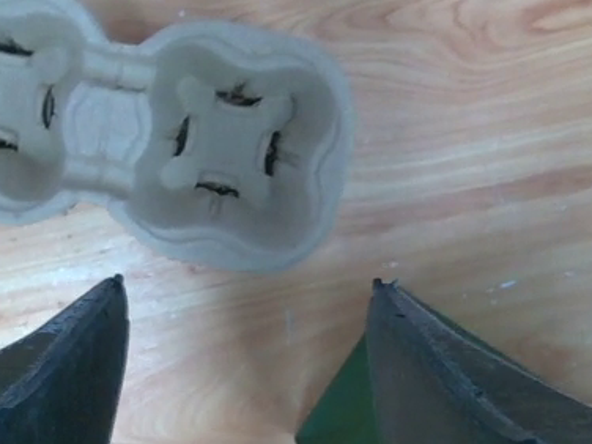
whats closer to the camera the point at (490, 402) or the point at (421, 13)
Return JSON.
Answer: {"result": "point at (490, 402)"}
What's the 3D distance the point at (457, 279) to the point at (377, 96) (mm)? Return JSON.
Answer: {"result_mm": 117}
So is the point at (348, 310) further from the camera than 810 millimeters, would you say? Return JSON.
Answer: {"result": false}
